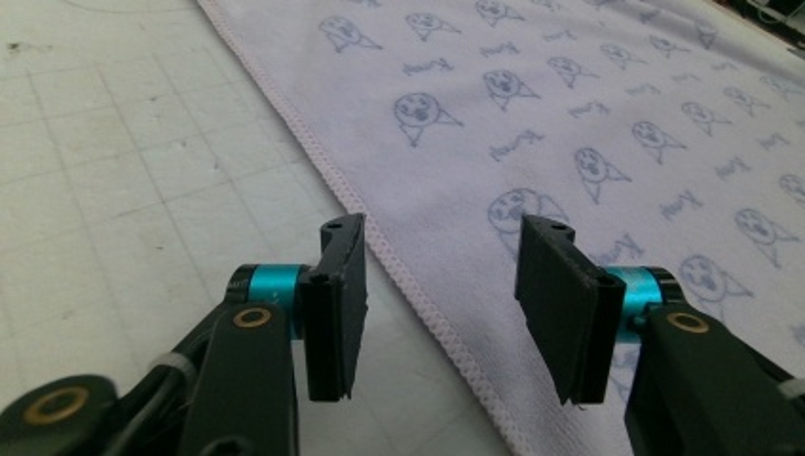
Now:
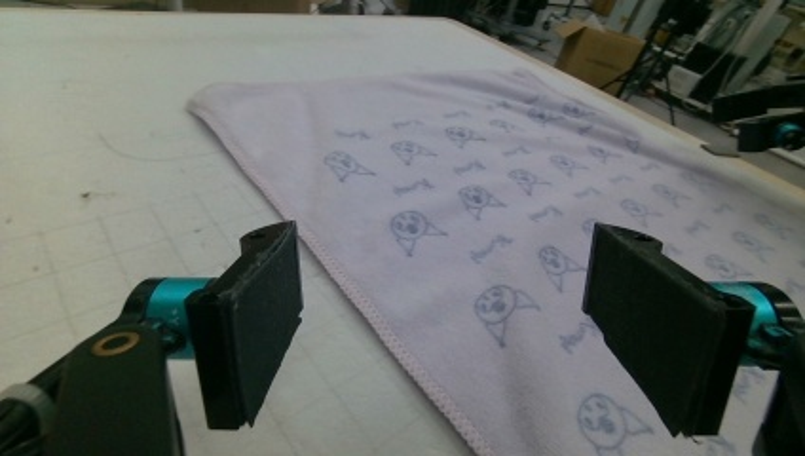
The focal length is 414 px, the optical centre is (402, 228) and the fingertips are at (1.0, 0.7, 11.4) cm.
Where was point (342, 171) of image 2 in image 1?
[340, 41]
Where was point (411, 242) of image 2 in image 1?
[417, 130]
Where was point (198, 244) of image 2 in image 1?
[152, 114]
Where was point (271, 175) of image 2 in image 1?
[251, 39]
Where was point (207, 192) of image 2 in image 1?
[171, 55]
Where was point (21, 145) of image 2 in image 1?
out of view
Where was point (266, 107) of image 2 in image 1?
out of view
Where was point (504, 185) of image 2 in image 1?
[540, 73]
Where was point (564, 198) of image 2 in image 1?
[614, 94]
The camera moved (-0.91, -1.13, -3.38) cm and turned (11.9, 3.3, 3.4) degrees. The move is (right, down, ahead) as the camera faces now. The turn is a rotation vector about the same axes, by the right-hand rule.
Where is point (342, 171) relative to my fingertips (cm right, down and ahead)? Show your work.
Match in image 1: (340, 41)
Lens distortion: small
Corrected for the turn = (340, 41) rotated by (-11.9, -3.3, -3.4) degrees = (312, 140)
Parallax in y = 140 - 171 = -31 px
Pixels from centre = 140 - 228 = -88 px
Depth = (focal length × move down - pixels from centre × move ahead) / parallax = (414 × (-1.13) - (-88) × (-3.38)) / (-31) = (-467.82 - 297.44) / (-31) = -765.26 / (-31) = 24.7 cm
Right of the camera = (x - centre x) × depth / focal length = (342 - 402) × 24.7 / 414 = -3.6 cm
Down from the camera = (y - centre y) × depth / focal length = (171 - 228) × 24.7 / 414 = -3.4 cm
Offset = (right, down, depth) - fingertips = (-3.6, -3.4, 24.7) - (1.0, 0.7, 11.4) = (-4.6, -4.1, 13.3) cm
If I closed now, would that point be between the fingertips? no
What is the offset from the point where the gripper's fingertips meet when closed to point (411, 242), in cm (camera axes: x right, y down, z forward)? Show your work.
Match in image 1: (417, 130)
Lens distortion: small
Corrected for the turn = (417, 130) rotated by (-11.9, -3.3, -3.4) degrees = (390, 218)
Parallax in y = 218 - 242 = -24 px
Pixels from centre = 218 - 228 = -10 px
Depth = (focal length × move down - pixels from centre × move ahead) / parallax = (414 × (-1.13) - (-10) × (-3.38)) / (-24) = (-467.82 - 33.8) / (-24) = -501.62 / (-24) = 20.9 cm
Right of the camera = (x - centre x) × depth / focal length = (411 - 402) × 20.9 / 414 = 0.5 cm
Down from the camera = (y - centre y) × depth / focal length = (242 - 228) × 20.9 / 414 = 0.7 cm
Offset = (right, down, depth) - fingertips = (0.5, 0.7, 20.9) - (1.0, 0.7, 11.4) = (-0.5, 0.0, 9.5) cm
If I closed now, would that point be between the fingertips? no
